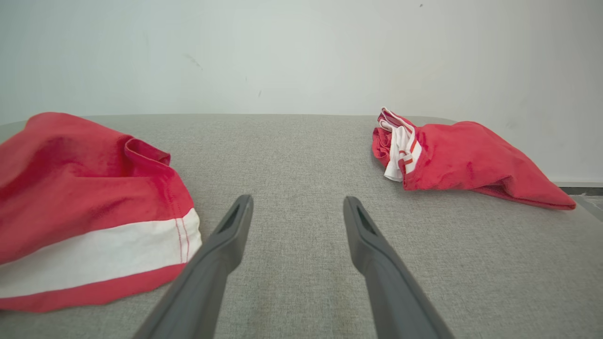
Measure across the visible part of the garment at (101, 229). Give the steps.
Real span ≈ 14.1 cm
Endpoints: (101, 125), (101, 304)
Apparent span = 304 − 125 = 179 px
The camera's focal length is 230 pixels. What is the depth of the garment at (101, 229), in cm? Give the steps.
Distance = focal length × real span ÷ apparent span = 230 × 14.1 ÷ 179 = 18.1 cm
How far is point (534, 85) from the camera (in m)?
0.603
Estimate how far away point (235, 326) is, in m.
0.151
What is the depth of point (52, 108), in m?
0.643
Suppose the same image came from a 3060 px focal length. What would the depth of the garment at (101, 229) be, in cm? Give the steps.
Distance = focal length × real span ÷ apparent span = 3060 × 14.1 ÷ 179 = 241.0 cm
